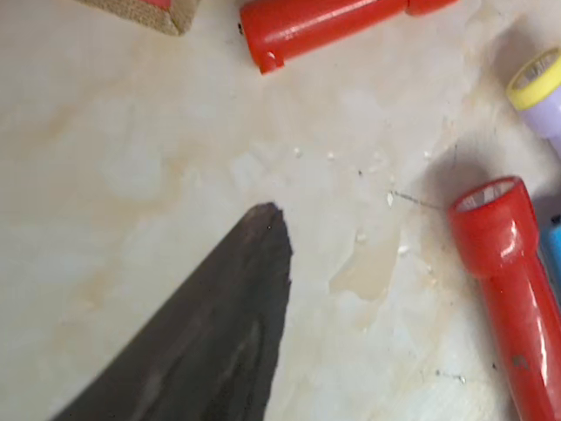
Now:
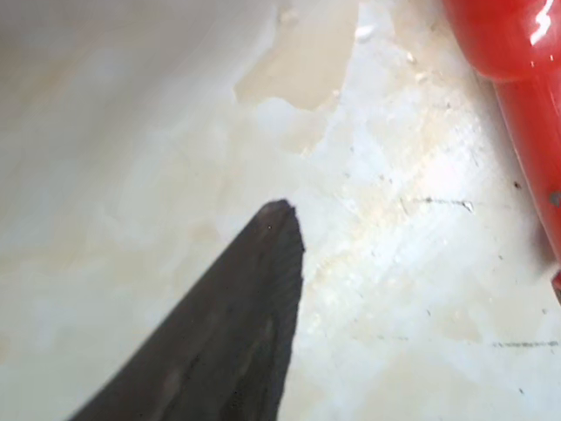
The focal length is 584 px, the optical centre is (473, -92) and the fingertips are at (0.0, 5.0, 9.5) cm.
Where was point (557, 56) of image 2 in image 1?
[515, 260]
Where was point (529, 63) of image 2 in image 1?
[499, 265]
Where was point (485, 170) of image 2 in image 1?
[473, 352]
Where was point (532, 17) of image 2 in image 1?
[500, 235]
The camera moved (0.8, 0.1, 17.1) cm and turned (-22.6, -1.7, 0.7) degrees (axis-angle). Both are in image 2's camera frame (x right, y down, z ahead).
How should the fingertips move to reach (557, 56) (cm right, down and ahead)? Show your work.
Match in image 1: (515, 260)
Lens distortion: small, but non-square pixels can throw off triangulation
Depth ≈ 16.6 cm
Right of the camera ≈ 2.4 cm
Down from the camera ≈ 3.9 cm
From the fingertips = (right, down, depth) - fingertips = (2.4, 3.9, 16.6) - (0.0, 5.0, 9.5) = (2.4, -1.1, 7.1) cm
Between the fingers? no
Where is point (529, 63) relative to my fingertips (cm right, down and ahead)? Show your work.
Match in image 1: (499, 265)
Lens distortion: small, but non-square pixels can throw off triangulation
Depth ≈ 16.6 cm
Right of the camera ≈ 1.6 cm
Down from the camera ≈ 4.1 cm
From the fingertips = (right, down, depth) - fingertips = (1.6, 4.1, 16.6) - (0.0, 5.0, 9.5) = (1.6, -0.9, 7.1) cm
Between the fingers? no
